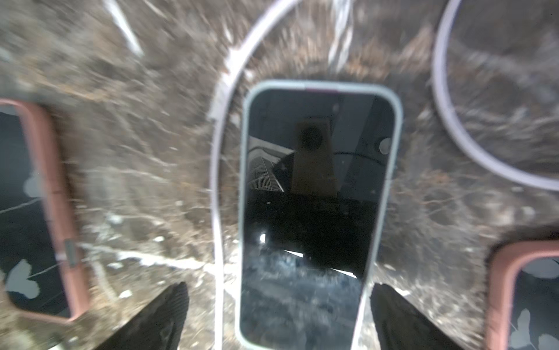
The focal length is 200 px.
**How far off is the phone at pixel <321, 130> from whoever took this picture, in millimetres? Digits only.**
103

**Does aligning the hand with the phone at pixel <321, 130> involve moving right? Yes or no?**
Yes.

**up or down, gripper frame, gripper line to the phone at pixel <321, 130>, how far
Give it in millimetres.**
up: 63

